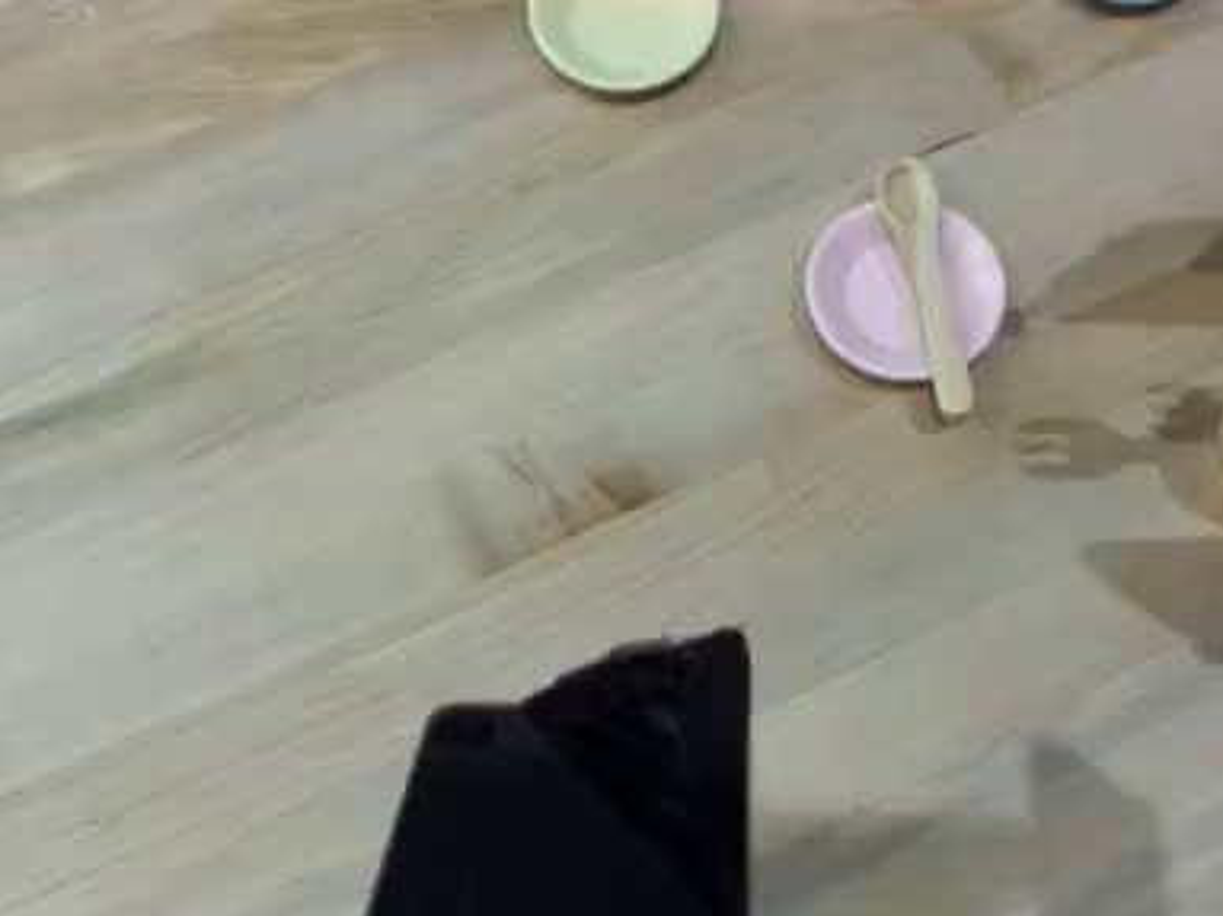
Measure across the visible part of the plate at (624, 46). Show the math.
Actual span ≈ 7.2 cm
Edge pixels: (538, 47), (710, 47)
Span in the image = 710 − 538 = 172 px
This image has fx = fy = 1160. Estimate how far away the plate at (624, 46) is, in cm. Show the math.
Distance from the camera = focal length × actual span ÷ span in the image = 1160 × 7.2 ÷ 172 = 48.6 cm
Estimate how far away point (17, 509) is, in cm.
44.0
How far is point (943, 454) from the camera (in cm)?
45.5
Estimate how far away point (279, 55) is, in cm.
49.2
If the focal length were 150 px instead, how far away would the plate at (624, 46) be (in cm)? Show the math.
Distance from the camera = focal length × actual span ÷ span in the image = 150 × 7.2 ÷ 172 = 6.3 cm
